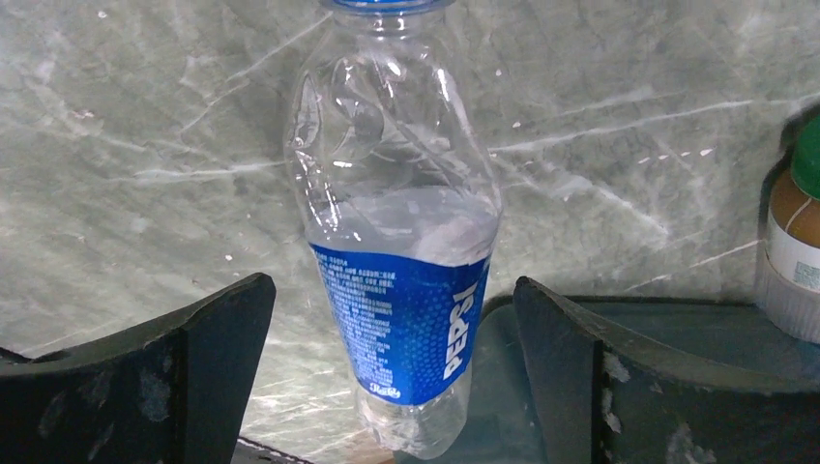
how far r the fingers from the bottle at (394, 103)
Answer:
roughly 6.2 centimetres
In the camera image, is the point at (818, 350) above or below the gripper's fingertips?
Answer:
below
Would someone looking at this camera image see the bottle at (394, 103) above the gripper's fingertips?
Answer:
yes
